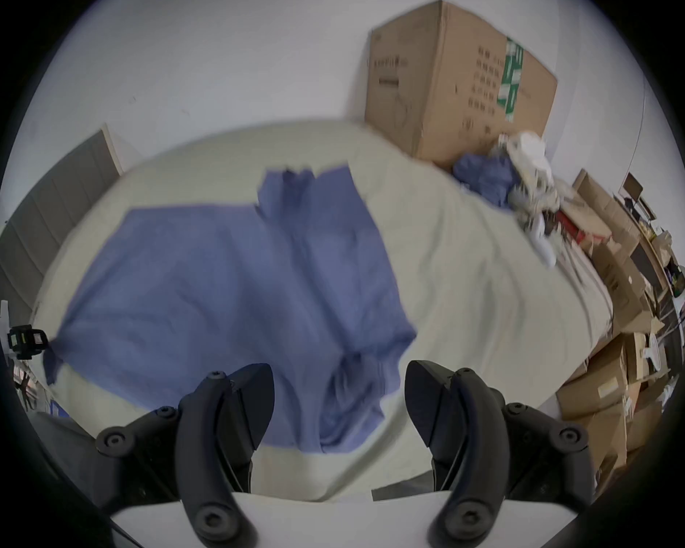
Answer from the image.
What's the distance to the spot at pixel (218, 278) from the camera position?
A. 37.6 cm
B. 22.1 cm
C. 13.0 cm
B. 22.1 cm
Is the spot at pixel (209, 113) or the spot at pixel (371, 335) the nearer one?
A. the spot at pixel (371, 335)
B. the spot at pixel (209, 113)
A. the spot at pixel (371, 335)
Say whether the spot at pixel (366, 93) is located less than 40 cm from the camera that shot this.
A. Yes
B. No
B. No
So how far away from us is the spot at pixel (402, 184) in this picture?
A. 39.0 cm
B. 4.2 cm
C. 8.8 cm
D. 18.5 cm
A. 39.0 cm
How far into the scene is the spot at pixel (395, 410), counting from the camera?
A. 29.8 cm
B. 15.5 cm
B. 15.5 cm
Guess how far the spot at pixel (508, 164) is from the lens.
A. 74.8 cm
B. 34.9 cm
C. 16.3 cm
B. 34.9 cm
